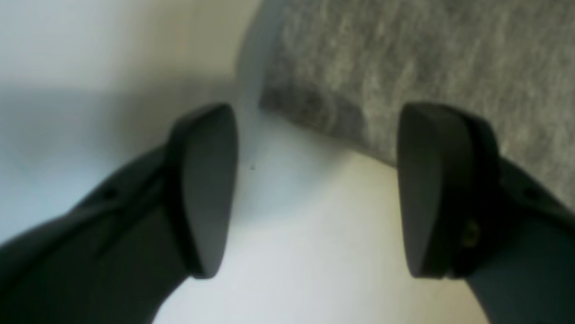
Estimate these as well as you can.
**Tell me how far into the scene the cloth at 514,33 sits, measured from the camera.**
Roughly 129 mm from the viewpoint.

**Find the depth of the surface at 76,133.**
Approximately 122 mm.

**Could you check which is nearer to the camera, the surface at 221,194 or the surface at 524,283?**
The surface at 524,283 is the nearer one.

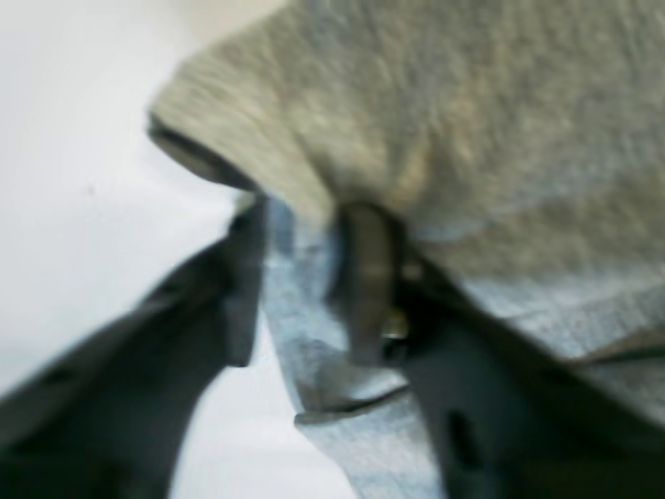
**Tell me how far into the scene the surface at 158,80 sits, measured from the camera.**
Roughly 111 mm from the viewpoint.

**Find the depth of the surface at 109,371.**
Approximately 59 mm.

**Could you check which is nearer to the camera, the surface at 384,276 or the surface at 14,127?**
The surface at 384,276 is the nearer one.

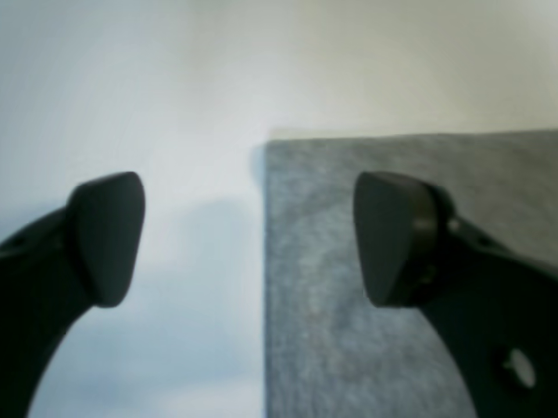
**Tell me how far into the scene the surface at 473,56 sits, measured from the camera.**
Roughly 178 mm from the viewpoint.

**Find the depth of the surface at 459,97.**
Approximately 175 mm.

